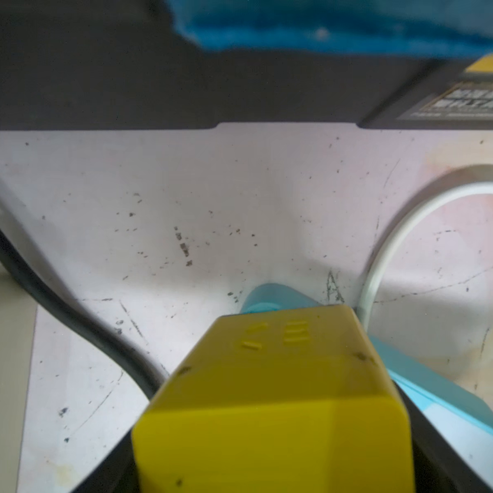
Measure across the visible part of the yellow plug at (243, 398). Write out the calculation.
Actual size ≈ 5.3 cm
Edges: (153, 398), (400, 398)
Size in the image = 400 − 153 = 247 px
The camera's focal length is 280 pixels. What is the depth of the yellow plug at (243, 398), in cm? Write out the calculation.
Depth = focal length × actual size / size in the image = 280 × 5.3 / 247 = 6.0 cm
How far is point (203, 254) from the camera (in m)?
0.142
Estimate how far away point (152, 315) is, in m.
0.141
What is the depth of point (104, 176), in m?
0.134
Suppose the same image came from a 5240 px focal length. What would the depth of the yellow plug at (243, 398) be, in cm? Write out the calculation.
Depth = focal length × actual size / size in the image = 5240 × 5.3 / 247 = 112.4 cm
